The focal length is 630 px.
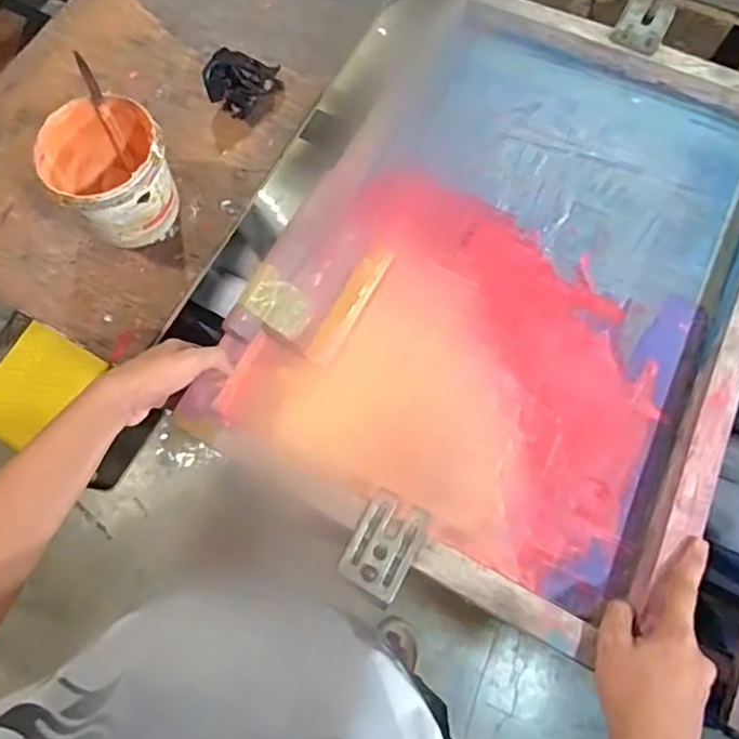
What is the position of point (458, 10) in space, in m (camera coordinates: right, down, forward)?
(0.115, -0.467, 0.776)

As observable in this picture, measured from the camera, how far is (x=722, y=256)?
70.7 centimetres

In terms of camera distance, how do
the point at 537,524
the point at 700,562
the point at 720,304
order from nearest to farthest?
the point at 700,562
the point at 537,524
the point at 720,304

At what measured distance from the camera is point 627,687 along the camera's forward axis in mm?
503

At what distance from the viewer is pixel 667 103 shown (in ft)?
2.506

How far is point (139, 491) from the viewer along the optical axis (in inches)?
60.24

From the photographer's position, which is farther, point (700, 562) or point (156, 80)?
point (156, 80)

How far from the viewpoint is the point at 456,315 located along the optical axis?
0.674 meters

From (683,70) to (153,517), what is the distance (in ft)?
4.545

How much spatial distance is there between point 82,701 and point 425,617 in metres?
1.268

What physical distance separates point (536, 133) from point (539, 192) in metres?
0.085

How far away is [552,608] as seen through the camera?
558 millimetres

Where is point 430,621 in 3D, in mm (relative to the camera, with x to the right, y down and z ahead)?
(130, 558, 1517)

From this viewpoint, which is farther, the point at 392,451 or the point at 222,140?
the point at 222,140

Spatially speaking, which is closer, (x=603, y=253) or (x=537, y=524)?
(x=537, y=524)

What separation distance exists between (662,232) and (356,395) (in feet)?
1.268

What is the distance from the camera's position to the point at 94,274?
687mm

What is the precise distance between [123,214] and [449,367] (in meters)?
0.375

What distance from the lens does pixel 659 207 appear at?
717 millimetres

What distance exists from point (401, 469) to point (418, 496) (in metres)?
0.029

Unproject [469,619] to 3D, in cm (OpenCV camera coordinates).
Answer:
(21.5, 54.7, 151.1)

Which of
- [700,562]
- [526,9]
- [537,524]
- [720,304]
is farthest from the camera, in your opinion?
[526,9]

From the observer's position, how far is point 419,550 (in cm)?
56.3
